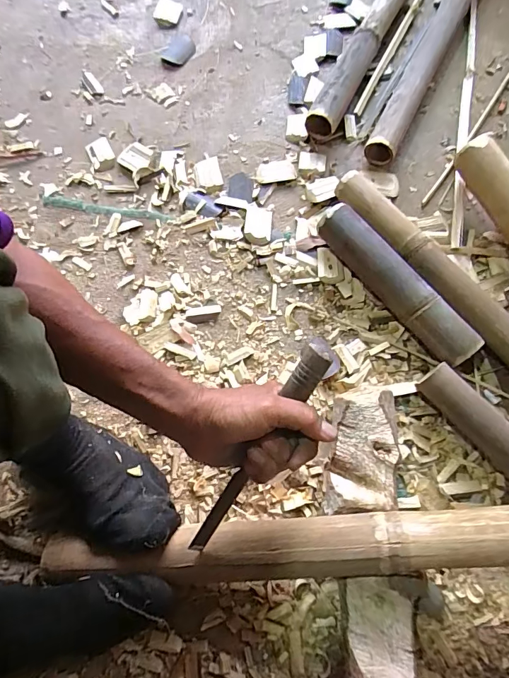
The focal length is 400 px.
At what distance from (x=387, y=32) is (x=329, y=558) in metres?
0.82

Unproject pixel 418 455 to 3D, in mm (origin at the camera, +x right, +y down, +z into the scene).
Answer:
(208, 147, 508)

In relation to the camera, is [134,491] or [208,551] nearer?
[208,551]

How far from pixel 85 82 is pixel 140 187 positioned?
0.807ft

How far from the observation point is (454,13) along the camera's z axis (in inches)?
26.44

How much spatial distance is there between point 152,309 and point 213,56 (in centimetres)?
49.5

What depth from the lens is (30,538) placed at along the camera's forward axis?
48.8cm

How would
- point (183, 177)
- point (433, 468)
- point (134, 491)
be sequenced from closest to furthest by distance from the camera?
point (134, 491) → point (433, 468) → point (183, 177)

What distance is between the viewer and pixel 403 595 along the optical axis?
418 mm

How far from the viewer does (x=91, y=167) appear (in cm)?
63.9

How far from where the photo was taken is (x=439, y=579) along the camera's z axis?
0.47 metres

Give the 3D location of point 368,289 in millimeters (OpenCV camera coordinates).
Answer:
(161, -69, 560)

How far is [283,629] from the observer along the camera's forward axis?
0.46 m

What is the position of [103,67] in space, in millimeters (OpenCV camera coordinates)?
(-269, -485, 709)

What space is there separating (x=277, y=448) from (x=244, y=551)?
5.24 inches

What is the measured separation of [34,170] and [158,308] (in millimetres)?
320

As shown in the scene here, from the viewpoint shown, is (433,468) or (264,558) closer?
(264,558)

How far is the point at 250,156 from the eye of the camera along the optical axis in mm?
650

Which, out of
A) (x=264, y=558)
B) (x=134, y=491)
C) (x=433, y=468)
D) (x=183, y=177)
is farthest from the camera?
(x=183, y=177)

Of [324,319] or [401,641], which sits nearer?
[401,641]

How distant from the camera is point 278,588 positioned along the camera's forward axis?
0.47 m

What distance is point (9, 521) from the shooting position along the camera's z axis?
1.582ft

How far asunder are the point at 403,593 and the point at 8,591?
412mm
